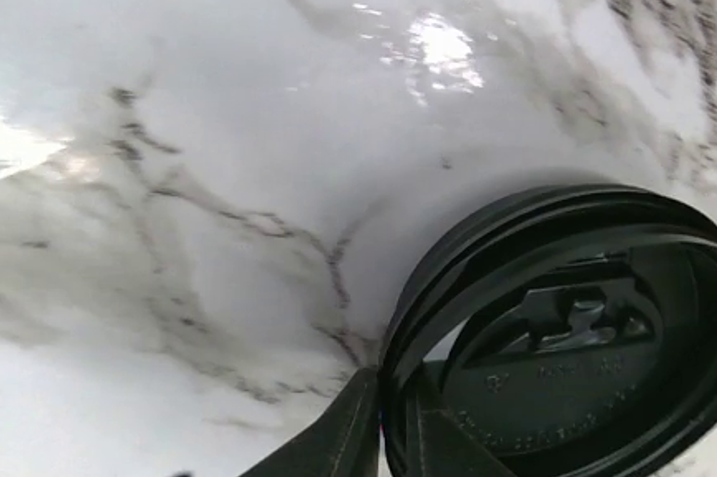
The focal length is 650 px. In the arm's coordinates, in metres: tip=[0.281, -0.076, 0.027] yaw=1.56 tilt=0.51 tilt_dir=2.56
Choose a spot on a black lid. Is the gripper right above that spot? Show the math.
Black lid: at (608, 324)
Going straight down, the gripper lands at: (376, 353)
Offset right in the picture ≈ 0.059 m
Offset up in the picture ≈ 0.006 m
Picture right, in the arm's axes = (cos(yaw), sin(yaw)) = (cos(1.56), sin(1.56)) = (0.011, 1.000)
Picture up, in the arm's axes = (-sin(yaw), cos(yaw)) = (-1.000, 0.011)
Move = offset right × picture right + offset up × picture up = 0.059 × (0.011, 1.000) + 0.006 × (-1.000, 0.011) = (-0.005, 0.059) m
Target = tip + move = (0.281, -0.076) + (-0.005, 0.059) = (0.276, -0.017) m
Distance to move = √((-0.005)² + 0.059²) = 0.059 m
Lined up (within 0.02 m)? 0.059 ≥ 0.02, so no
